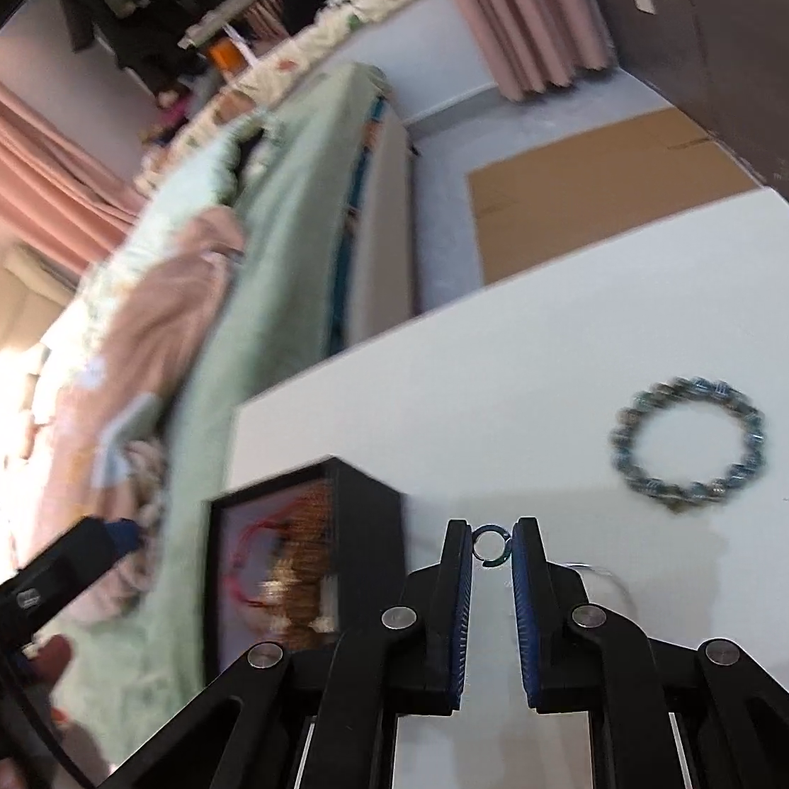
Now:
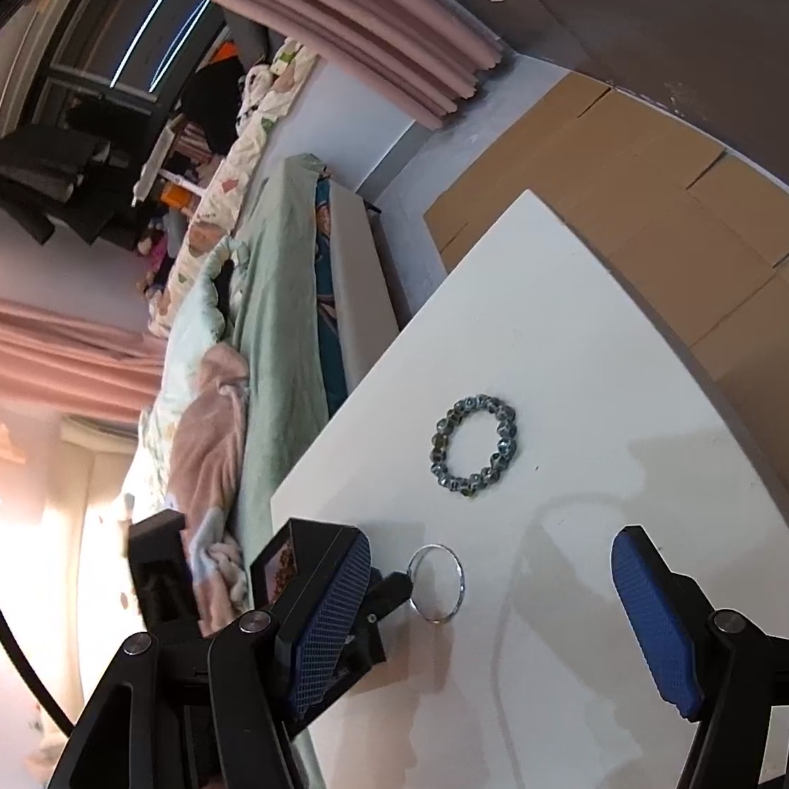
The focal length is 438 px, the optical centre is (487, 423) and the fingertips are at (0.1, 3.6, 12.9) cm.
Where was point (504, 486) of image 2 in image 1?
[732, 510]
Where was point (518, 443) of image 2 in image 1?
[764, 460]
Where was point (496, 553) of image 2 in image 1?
[712, 597]
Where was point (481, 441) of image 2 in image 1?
[705, 442]
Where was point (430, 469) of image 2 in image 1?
[609, 454]
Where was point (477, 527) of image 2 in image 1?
[679, 553]
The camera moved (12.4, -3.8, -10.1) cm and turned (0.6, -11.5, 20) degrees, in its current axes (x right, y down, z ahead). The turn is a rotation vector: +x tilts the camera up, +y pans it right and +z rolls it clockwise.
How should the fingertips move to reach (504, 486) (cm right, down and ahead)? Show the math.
In image 1: (732, 510)
Lens distortion: large, but it mostly cancels out here
With the camera's turn undone = (732, 510) rotated by (-0.6, 11.5, -20) degrees = (882, 409)
Parallax in x = 882 - 504 = 378 px
Pixels from centre = 882 - 487 = 395 px
Depth = (focal length * move right - pixels from centre * move ahead) / parallax = (438 * 12.4 - 395 * (-10.1)) / 378 = (5431.2 - (-3989.5)) / 378 = 9420.7 / 378 = 24.9 cm
Right of the camera = (x - centre x) * depth / focal length = (504 - 487) * 24.9 / 438 = 1.0 cm
Down from the camera = (y - centre y) * depth / focal length = (486 - 423) * 24.9 / 438 = 3.6 cm
Offset = (right, down, depth) - fingertips = (1.0, 3.6, 24.9) - (0.1, 3.6, 12.9) = (0.9, 0.0, 12.0) cm
Is that point where the fingertips would close? no
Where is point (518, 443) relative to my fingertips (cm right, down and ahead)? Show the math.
In image 1: (764, 460)
Lens distortion: too large to triangulate
Estimated depth: about 24.0 cm
Right of the camera = (x - centre x) * depth / focal length = (518 - 487) * 24.0 / 438 = 1.7 cm
Down from the camera = (y - centre y) * depth / focal length = (443 - 423) * 24.0 / 438 = 1.1 cm
Offset = (right, down, depth) - fingertips = (1.7, 1.1, 24.0) - (0.1, 3.6, 12.9) = (1.6, -2.5, 11.1) cm
Is that point where the fingertips would close? no
